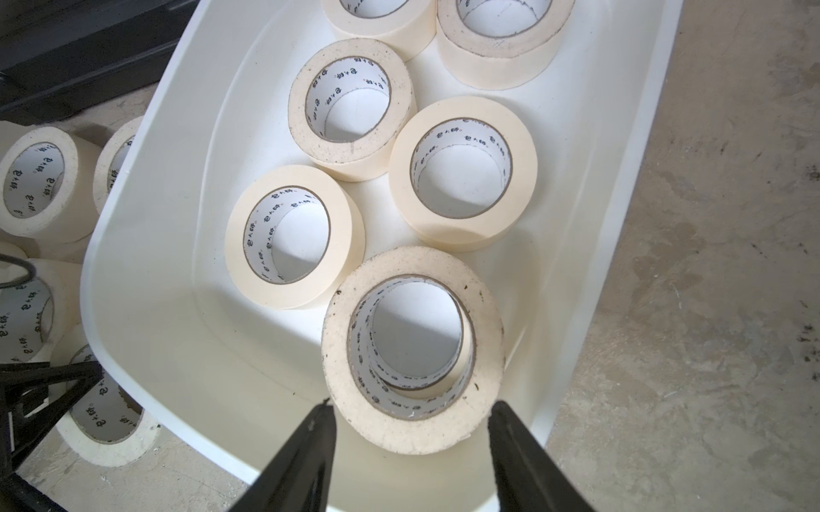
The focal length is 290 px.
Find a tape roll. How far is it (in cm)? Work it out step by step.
Pixel: (354, 65)
Edges: (319, 165), (382, 43)
Size in the image = √((382 − 319)² + (165 − 43)²) = 137 px
Actual size ≈ 11.8 cm
Distance = focal length × actual size / size in the image = 290 × 11.8 / 137 = 25.0 cm
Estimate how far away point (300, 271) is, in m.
0.274
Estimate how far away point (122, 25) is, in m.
0.277
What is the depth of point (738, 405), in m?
0.208
